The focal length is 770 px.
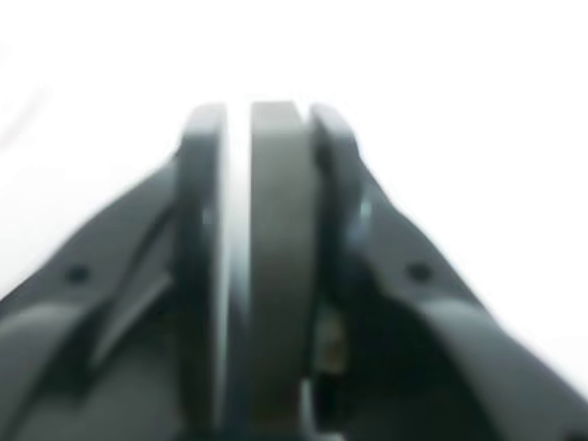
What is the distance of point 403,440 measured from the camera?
83 millimetres

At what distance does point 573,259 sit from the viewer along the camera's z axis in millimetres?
229

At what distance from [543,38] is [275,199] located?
6.78 inches

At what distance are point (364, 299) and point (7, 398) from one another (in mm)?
39

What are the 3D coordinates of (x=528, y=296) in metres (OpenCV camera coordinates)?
(0.070, 0.023, 0.234)

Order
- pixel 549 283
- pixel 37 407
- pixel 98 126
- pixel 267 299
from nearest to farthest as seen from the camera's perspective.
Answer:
pixel 37 407
pixel 267 299
pixel 549 283
pixel 98 126

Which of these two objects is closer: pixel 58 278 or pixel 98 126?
pixel 58 278

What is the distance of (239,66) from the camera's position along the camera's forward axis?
0.965 feet

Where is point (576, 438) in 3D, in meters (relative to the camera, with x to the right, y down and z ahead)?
(0.023, 0.018, 0.064)

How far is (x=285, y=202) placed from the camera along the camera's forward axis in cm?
9.4

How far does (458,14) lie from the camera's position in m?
0.25

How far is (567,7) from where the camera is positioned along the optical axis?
0.767ft

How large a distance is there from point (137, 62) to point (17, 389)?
0.889ft

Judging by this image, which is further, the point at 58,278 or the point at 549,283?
the point at 549,283

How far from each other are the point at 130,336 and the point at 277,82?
21.5cm

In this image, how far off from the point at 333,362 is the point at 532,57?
0.17m

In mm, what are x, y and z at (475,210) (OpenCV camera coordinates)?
(57, -3, 244)

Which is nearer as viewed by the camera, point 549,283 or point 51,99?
point 549,283

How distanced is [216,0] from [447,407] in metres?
0.26

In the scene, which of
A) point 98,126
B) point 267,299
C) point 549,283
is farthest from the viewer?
point 98,126

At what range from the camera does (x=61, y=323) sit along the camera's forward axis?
7.4 cm

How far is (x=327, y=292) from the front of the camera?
0.09m

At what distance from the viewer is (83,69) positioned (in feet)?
1.11
